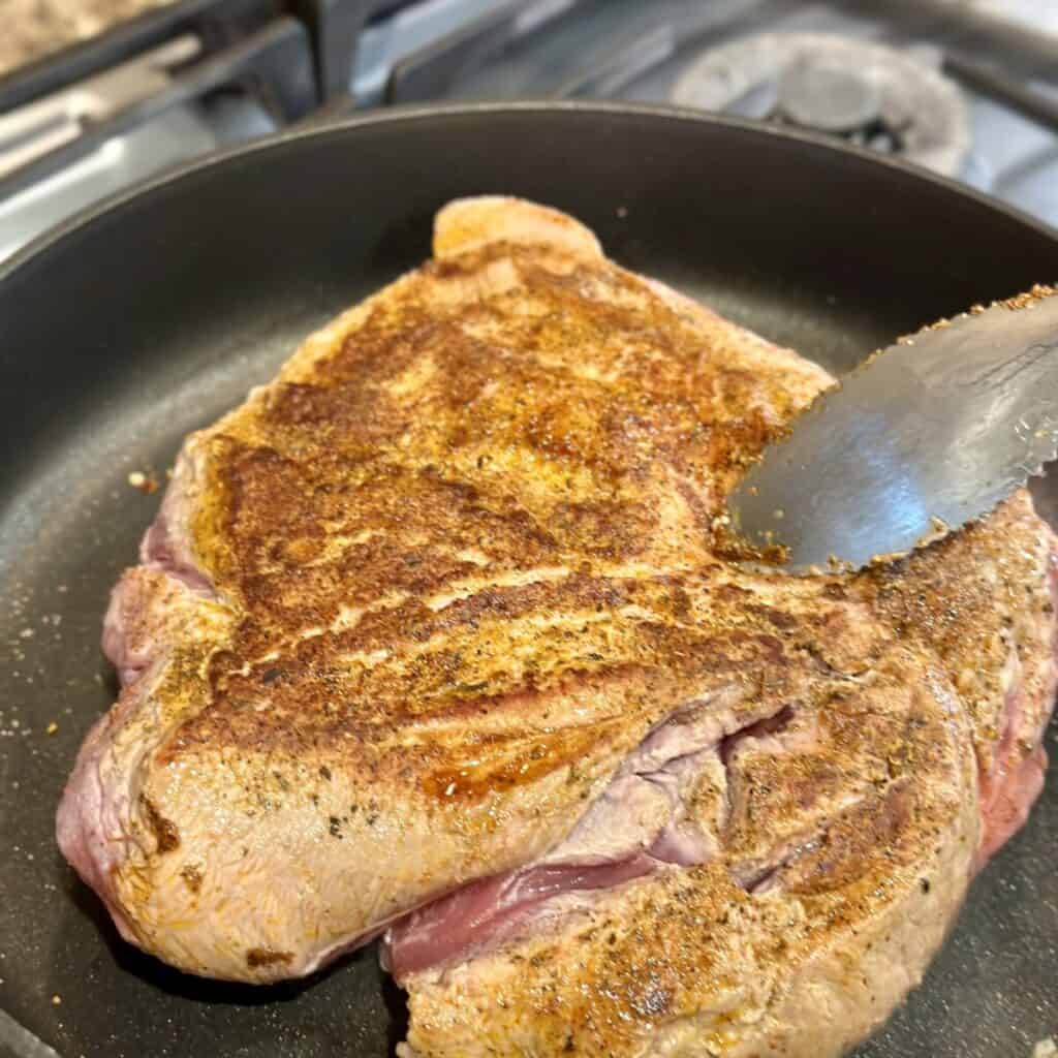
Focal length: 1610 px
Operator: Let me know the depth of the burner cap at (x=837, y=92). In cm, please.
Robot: ~55.2 cm.
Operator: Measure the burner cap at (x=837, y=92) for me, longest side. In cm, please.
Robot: ~9.8 cm.
